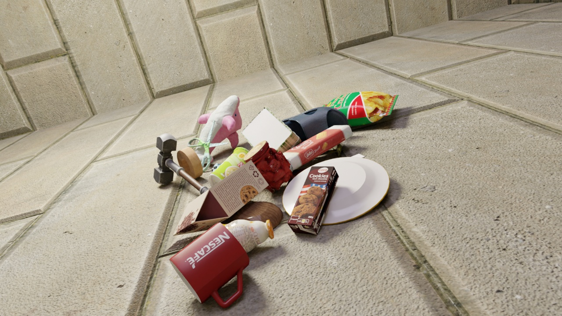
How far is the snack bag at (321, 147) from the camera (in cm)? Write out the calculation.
Opposite edges: (288, 161), (350, 126)
Real size ≈ 18.4 cm
Size in the image = √((350 − 288)² + (161 − 126)²) = 71 px
Focal length ≈ 400 px
Depth = focal length × real size ÷ size in the image = 400 × 18.4 ÷ 71 = 103.7 cm
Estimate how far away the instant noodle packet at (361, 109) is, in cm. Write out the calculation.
Opposite edges: (333, 108), (398, 95)
Real size ≈ 20.8 cm
Size in the image = √((398 − 333)² + (108 − 95)²) = 66 px
Depth = focal length × real size ÷ size in the image = 400 × 20.8 ÷ 66 = 126.1 cm
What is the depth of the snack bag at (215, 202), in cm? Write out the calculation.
Opposite edges: (174, 235), (261, 174)
Real size ≈ 22.4 cm
Size in the image = √((261 − 174)² + (235 − 174)²) = 106 px
Depth = focal length × real size ÷ size in the image = 400 × 22.4 ÷ 106 = 84.5 cm
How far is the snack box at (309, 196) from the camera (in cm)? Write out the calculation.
Opposite edges: (325, 166), (300, 232)
Real size ≈ 13.7 cm
Size in the image = √((325 − 300)² + (232 − 166)²) = 71 px
Depth = focal length × real size ÷ size in the image = 400 × 13.7 ÷ 71 = 77.2 cm
